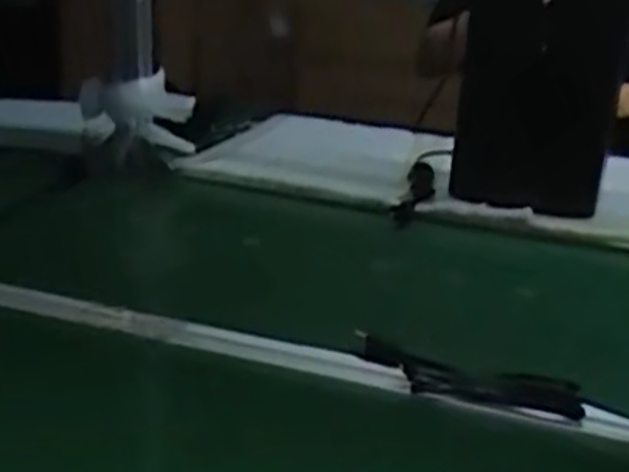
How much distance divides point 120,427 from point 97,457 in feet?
0.192

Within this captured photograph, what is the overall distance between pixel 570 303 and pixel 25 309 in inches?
22.65

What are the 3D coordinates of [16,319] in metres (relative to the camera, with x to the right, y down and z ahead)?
(-0.304, 0.085, 0.916)

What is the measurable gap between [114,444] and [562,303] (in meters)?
0.502

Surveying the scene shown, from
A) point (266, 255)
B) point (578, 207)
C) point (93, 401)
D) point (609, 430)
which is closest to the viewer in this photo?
point (609, 430)

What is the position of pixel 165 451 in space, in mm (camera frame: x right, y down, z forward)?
(-151, 218, 913)

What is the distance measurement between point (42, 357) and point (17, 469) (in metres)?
0.138

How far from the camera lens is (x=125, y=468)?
950mm

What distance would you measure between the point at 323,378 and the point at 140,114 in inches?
26.04

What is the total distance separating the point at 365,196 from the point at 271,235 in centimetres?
14.9

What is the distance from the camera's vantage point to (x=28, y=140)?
1.418 meters

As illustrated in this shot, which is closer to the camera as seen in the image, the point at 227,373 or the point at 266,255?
the point at 227,373

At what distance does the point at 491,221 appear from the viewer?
111.7 centimetres

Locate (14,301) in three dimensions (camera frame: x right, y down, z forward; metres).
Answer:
(-0.305, 0.067, 0.913)

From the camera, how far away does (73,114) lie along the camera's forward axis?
1.466 metres

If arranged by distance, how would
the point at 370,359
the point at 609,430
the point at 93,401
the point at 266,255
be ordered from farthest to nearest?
the point at 266,255 > the point at 93,401 > the point at 370,359 > the point at 609,430

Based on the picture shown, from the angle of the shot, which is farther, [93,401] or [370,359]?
[93,401]

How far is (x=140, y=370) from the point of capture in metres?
0.879

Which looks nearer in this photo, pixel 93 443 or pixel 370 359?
pixel 370 359

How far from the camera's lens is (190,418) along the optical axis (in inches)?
34.52

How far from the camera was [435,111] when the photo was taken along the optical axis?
1.544 m

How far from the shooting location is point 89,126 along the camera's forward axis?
141.1cm

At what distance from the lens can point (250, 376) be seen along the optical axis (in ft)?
2.730
